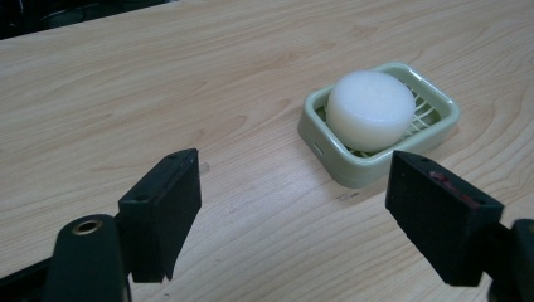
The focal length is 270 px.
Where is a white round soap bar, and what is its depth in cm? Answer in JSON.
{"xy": [372, 102], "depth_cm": 20.4}
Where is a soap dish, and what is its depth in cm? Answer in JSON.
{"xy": [354, 166], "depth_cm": 20.2}
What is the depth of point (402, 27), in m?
0.352
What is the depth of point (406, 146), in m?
0.208
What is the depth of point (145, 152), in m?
0.240
